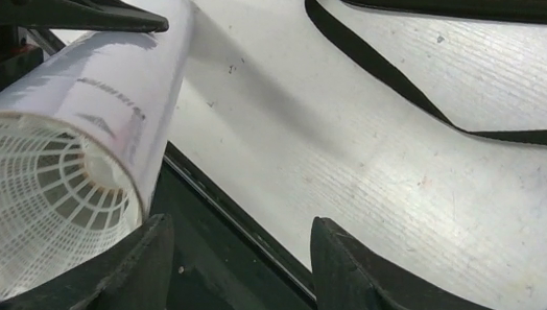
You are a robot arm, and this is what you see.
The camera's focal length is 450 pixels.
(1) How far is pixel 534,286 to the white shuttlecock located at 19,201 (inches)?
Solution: 13 in
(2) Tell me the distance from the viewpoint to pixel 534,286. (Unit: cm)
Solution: 31 cm
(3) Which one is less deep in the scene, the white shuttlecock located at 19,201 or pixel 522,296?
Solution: the white shuttlecock located at 19,201
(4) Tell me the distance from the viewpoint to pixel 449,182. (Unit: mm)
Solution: 344 mm
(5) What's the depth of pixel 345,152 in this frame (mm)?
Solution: 391 mm
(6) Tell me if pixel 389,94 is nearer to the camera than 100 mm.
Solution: no
